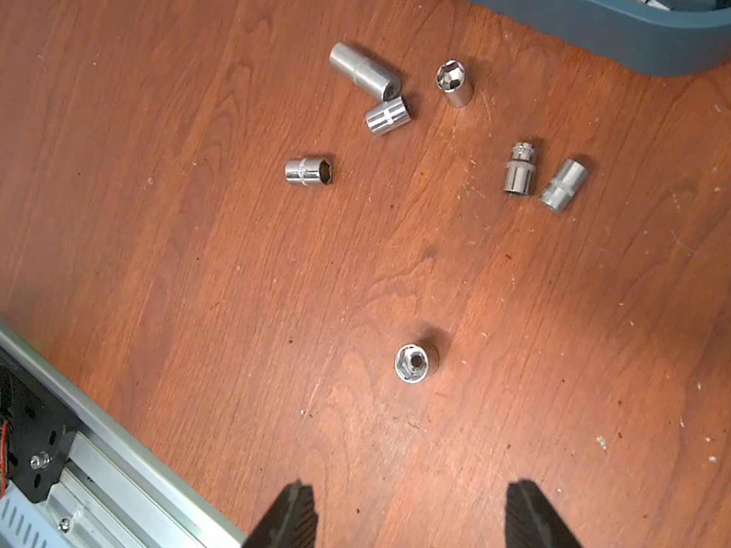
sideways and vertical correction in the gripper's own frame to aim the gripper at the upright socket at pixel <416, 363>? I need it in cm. Left by 0.2 centimetres, down by 6.4 centimetres.
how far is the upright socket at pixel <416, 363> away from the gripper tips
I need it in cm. Roughly 14.4 centimetres.
